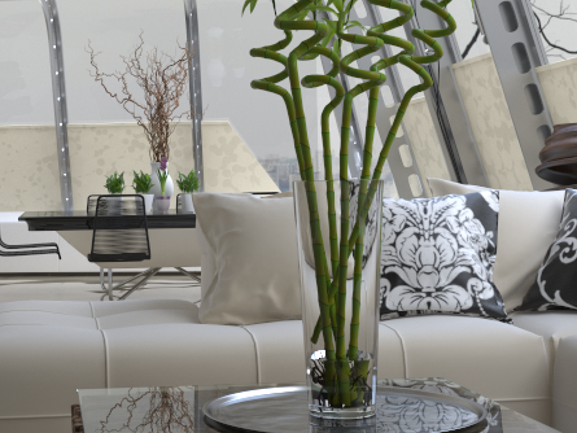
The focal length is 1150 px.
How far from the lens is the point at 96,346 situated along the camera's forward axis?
345 centimetres

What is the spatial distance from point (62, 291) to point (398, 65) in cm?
382

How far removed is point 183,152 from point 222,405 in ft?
34.0

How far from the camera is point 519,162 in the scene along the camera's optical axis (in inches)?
348

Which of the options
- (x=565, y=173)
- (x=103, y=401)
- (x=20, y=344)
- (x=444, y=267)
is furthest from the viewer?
(x=565, y=173)

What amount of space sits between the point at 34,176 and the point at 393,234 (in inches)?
379

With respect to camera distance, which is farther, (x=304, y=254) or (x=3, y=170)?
(x=3, y=170)

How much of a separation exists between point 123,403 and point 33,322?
4.15ft

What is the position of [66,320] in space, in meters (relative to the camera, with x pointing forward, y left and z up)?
(3.97, 0.77, -0.36)

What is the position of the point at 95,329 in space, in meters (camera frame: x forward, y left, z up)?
(3.72, 0.63, -0.37)

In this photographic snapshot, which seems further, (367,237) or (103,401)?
(103,401)

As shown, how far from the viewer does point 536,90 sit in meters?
8.18

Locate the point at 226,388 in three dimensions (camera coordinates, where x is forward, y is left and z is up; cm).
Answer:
(293, 16, -43)

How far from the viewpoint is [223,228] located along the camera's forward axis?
13.3 feet

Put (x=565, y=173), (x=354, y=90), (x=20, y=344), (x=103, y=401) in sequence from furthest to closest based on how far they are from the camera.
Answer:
(x=565, y=173) → (x=20, y=344) → (x=103, y=401) → (x=354, y=90)

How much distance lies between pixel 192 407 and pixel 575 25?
5478 millimetres

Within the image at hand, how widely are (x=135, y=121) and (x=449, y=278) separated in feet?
30.6

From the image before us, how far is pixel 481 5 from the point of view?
8.00 metres

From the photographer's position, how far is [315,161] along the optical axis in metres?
13.0

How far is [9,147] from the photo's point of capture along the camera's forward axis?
1298 centimetres

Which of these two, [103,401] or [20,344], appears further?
[20,344]

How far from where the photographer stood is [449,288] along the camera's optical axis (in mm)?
3951

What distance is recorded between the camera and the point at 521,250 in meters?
4.21
